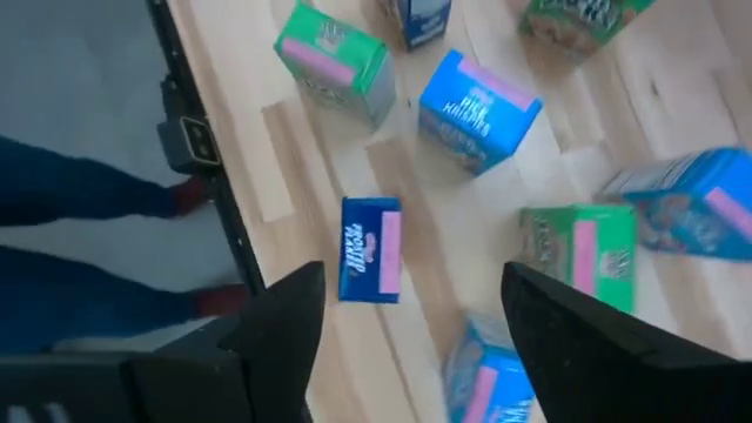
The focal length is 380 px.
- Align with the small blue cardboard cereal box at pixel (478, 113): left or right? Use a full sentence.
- The lateral correction needed for the small blue cardboard cereal box at pixel (478, 113) is to the right.
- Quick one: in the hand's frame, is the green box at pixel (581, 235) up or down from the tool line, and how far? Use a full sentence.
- The gripper's vertical error to the green box at pixel (581, 235), expressed in its own frame, is 4 cm down.
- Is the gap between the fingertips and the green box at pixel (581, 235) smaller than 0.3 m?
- Yes.
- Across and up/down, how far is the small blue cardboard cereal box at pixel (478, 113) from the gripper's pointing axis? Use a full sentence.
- The sideways and vertical offset from the gripper's axis to the small blue cardboard cereal box at pixel (478, 113) is 6 cm right and 3 cm up.
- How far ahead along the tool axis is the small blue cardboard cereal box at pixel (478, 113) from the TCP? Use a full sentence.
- For the fingertips to be even with the small blue cardboard cereal box at pixel (478, 113), the arm must advance 16 cm.
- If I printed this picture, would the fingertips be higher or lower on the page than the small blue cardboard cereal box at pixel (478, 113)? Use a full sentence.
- In the picture, the fingertips appear lower than the small blue cardboard cereal box at pixel (478, 113).
